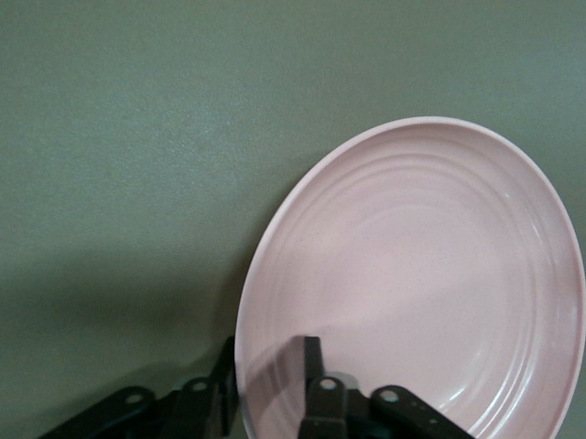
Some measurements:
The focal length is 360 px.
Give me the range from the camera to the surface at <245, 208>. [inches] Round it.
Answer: 6 in
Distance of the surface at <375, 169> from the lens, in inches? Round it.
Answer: 7 in
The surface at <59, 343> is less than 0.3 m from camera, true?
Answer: yes
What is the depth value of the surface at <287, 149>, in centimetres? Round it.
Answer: 16 cm
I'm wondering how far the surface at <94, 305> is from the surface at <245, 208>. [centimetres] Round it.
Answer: 7 cm
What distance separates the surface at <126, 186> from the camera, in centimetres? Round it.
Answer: 14 cm
